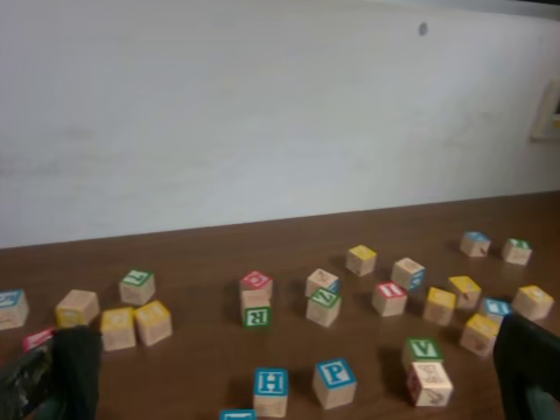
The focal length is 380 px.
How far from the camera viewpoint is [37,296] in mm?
481

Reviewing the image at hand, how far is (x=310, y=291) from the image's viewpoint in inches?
19.82

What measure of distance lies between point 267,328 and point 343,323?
95 mm

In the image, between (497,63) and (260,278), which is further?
(497,63)

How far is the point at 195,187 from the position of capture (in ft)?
2.04

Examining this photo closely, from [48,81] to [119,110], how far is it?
0.09 m

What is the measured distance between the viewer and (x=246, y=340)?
43.9cm

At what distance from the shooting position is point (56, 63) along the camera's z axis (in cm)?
48.4

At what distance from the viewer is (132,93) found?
52.9 centimetres

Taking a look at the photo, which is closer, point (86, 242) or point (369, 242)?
point (86, 242)

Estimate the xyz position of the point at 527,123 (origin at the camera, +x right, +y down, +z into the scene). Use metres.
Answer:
(0.532, -0.186, 0.799)

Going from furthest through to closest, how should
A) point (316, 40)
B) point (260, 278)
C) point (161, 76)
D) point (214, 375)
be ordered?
point (316, 40) > point (161, 76) > point (260, 278) > point (214, 375)

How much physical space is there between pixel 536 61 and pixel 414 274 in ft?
1.75

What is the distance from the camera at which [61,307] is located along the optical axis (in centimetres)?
42.5

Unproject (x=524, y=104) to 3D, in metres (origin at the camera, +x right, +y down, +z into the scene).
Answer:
(0.506, -0.218, 0.771)

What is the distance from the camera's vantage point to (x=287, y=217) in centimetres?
70.9

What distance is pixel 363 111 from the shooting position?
2.157 ft

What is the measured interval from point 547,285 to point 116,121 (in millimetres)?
688

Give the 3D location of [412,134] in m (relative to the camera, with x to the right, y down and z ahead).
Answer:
(0.251, -0.143, 0.714)

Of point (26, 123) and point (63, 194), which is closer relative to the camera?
point (26, 123)

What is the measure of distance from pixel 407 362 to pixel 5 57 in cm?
59.4

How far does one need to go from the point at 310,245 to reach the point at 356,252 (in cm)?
9.2

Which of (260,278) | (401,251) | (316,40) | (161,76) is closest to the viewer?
(260,278)
